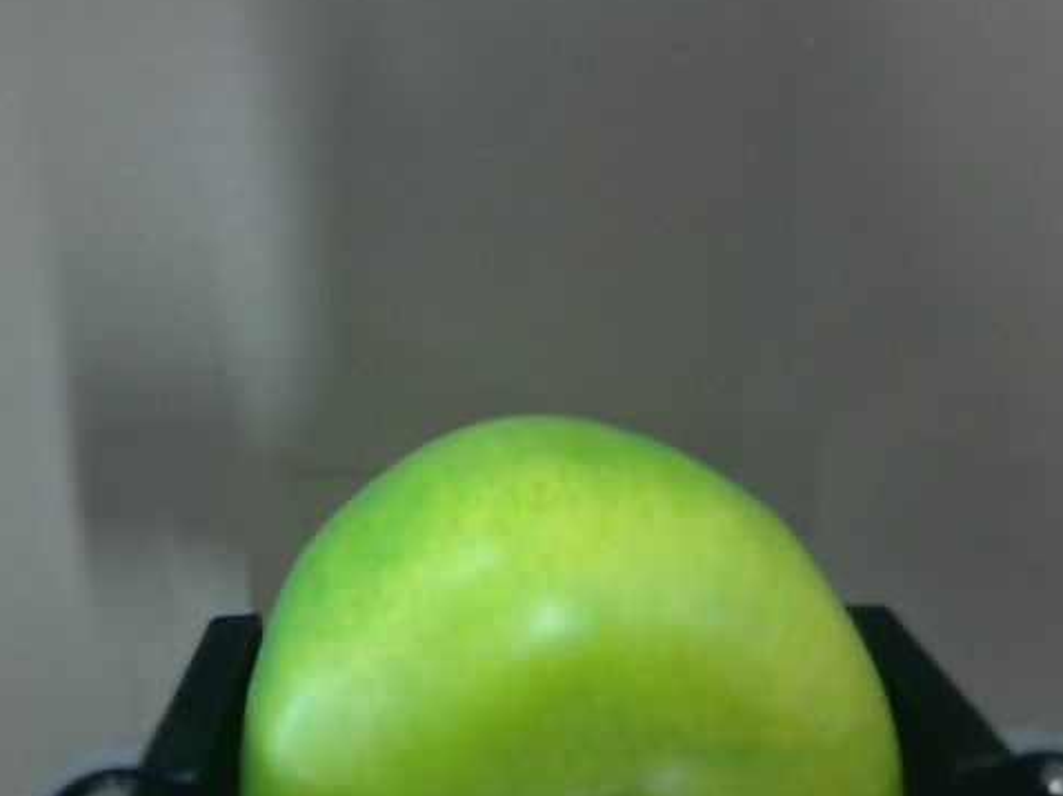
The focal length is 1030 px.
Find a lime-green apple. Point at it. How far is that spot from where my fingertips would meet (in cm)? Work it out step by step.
Where the fingertips would meet: pixel (544, 642), depth ≈ 16.0 cm
Lime-green apple: pixel (550, 612), depth ≈ 10.5 cm
Ahead = object depth - fingertip depth = 10.5 - 16.0 = -5.5 cm
Right of the fingertips ≈ -0.4 cm
Down from the fingertips ≈ -2.3 cm
Total distance = √(ahead² + right² + down²) = √((-5.5)² + (-0.4)² + (-2.3)²) = 6.0 cm
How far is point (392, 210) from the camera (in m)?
0.16
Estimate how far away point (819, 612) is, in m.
0.12
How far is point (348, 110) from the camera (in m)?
0.16
